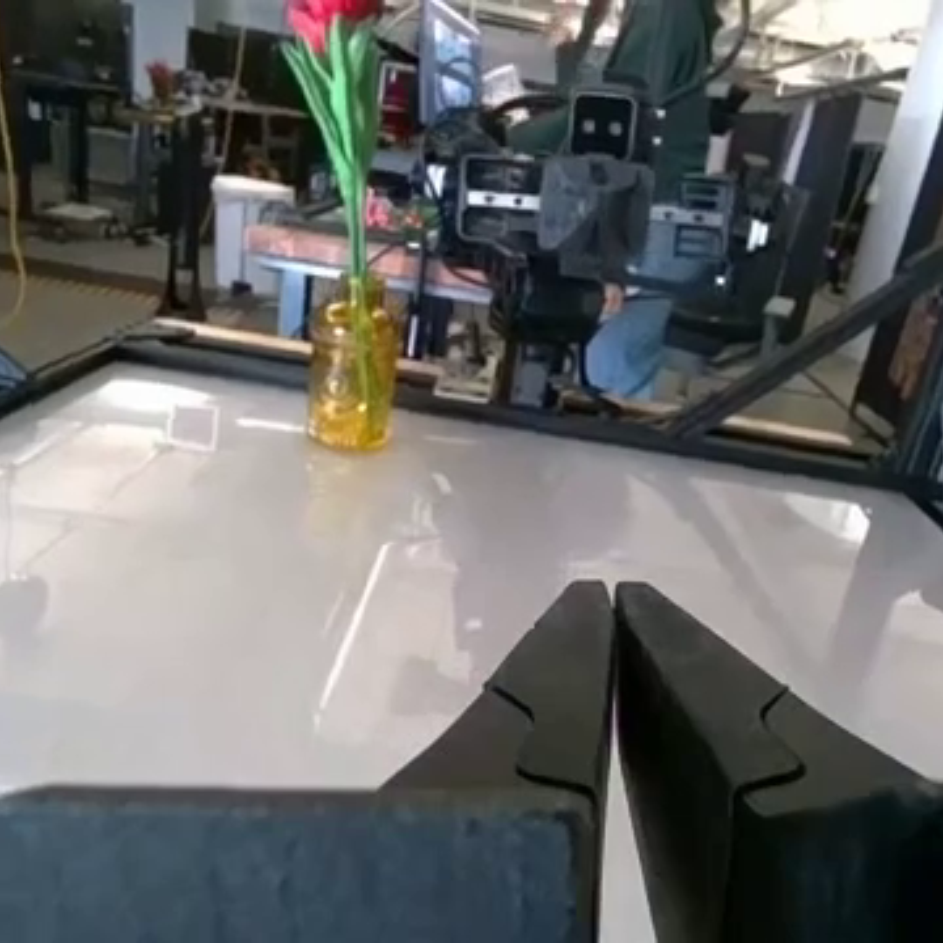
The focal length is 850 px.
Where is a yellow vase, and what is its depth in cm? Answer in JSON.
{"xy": [352, 375], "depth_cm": 62.4}
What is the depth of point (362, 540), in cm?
51.0
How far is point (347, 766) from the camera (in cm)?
33.3
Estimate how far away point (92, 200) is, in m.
5.176
